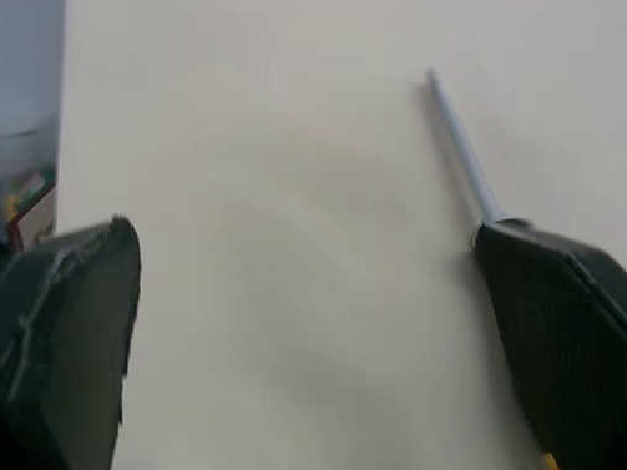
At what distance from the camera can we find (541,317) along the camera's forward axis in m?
0.08

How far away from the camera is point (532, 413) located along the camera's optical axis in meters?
0.08

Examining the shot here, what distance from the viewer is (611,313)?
6.5 centimetres

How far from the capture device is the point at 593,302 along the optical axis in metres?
0.07

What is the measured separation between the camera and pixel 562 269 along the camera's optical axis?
71mm

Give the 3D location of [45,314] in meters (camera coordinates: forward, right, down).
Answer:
(0.058, -0.033, 0.010)

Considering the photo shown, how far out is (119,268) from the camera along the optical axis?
0.08 m

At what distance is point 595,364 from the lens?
6.8 centimetres

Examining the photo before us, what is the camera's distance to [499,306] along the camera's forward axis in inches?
3.64

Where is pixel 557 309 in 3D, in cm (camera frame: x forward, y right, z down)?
(7.4, 3.6, 1.1)

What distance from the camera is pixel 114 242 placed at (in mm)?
81
